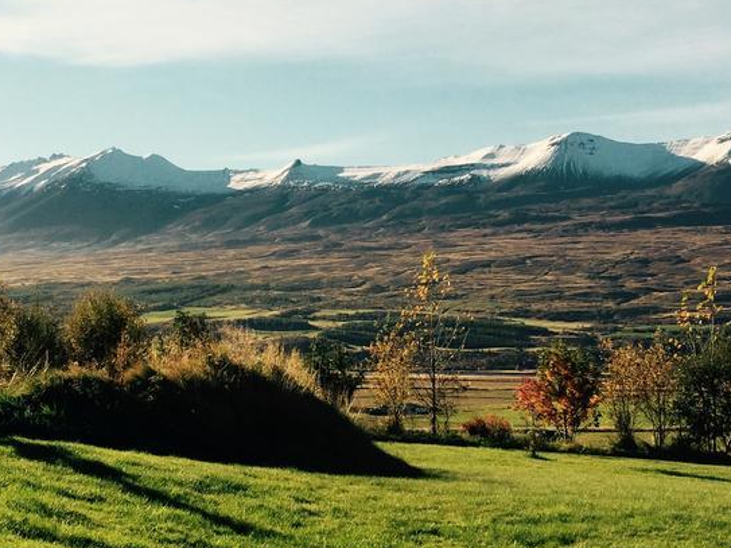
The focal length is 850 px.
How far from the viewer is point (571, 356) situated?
6678cm

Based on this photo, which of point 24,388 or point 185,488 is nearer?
point 185,488

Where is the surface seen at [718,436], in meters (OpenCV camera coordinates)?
(21.09, 9.75, 55.10)

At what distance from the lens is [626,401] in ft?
206

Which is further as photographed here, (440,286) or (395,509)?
(440,286)

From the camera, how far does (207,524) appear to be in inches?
585

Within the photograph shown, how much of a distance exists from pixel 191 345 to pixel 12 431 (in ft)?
36.2

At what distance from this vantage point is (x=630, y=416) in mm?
60541

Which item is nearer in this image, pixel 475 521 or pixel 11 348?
pixel 475 521

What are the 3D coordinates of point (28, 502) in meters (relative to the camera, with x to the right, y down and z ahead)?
(-5.37, 3.63, 13.33)

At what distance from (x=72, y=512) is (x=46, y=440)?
9.12 m

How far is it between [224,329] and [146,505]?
2136 centimetres

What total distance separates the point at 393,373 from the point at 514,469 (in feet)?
104

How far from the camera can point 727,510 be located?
2046 cm

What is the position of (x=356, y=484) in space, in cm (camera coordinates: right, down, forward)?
(-32, 521, 2176)

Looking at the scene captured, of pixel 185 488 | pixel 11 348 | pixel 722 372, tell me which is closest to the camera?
pixel 185 488

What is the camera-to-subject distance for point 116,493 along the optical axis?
613 inches

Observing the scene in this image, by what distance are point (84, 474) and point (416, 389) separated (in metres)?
49.9

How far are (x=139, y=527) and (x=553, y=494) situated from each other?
445 inches

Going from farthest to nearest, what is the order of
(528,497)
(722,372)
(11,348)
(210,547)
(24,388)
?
(722,372)
(11,348)
(24,388)
(528,497)
(210,547)

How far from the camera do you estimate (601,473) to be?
31447 mm

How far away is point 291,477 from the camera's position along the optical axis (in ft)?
69.8

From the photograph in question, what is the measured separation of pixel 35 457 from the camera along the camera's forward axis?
702 inches
